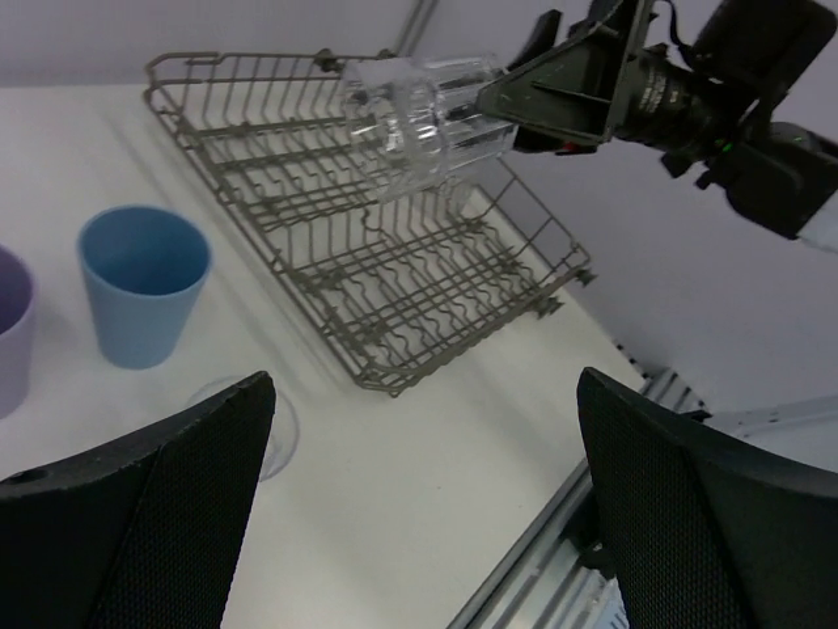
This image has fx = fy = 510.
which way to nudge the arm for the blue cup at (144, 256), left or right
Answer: Left.
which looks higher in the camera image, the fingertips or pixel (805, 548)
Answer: The fingertips.
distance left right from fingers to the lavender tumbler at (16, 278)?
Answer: Left by 10.3 in.
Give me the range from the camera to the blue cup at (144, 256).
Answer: About 16.3 in.
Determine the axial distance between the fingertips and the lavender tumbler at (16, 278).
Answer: About 5.8 in.
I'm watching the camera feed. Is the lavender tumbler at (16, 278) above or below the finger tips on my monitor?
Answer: Above.
